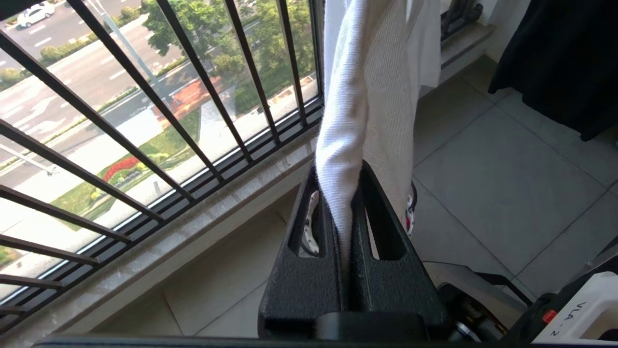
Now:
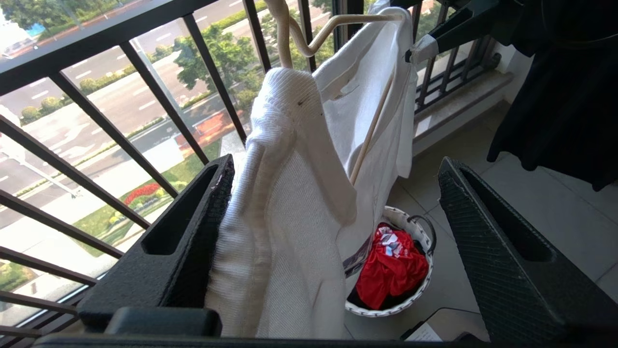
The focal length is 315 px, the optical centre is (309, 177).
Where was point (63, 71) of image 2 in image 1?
[15, 40]
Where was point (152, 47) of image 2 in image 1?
[117, 9]
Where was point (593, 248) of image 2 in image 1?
[565, 199]
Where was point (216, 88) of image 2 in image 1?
[187, 54]
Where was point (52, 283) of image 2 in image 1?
[39, 263]
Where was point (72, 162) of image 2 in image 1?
[43, 138]
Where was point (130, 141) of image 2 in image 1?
[101, 115]
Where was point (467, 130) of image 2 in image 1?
[449, 89]
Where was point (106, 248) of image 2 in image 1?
[88, 224]
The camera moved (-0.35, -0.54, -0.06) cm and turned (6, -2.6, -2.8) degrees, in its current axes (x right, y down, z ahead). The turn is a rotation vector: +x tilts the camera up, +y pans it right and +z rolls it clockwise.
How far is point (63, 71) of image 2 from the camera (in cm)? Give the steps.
Match in image 1: (15, 40)
Lens distortion: small
With the camera's turn undone = (15, 40) rotated by (-6, 2.6, 2.8) degrees = (57, 69)
Disparity in x = 57 - 63 = -6 px, too small to triangulate
Depth ~ 60.1 cm
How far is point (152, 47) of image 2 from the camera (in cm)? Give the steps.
Match in image 1: (117, 9)
Lens distortion: small
With the camera's turn undone = (117, 9) rotated by (-6, 2.6, 2.8) degrees = (152, 45)
Disparity in y = 45 - 47 = -2 px, too small to triangulate
Depth ~ 66.6 cm
